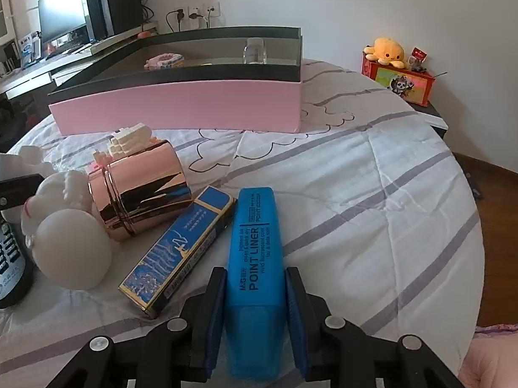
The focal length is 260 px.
[request] The blue highlighter: how wide? Reply in plain English.
[reply] Probably around 2.4 centimetres.
[request] So how far is the blue highlighter at pixel column 256, row 242 from the slim blue box at pixel column 177, row 251? Reply in plain English.
[reply] About 3.8 centimetres.
[request] Checking: how far is the blue highlighter from my camera right now? Reply in plain English.
[reply] It's roughly 11.8 centimetres from the lens.
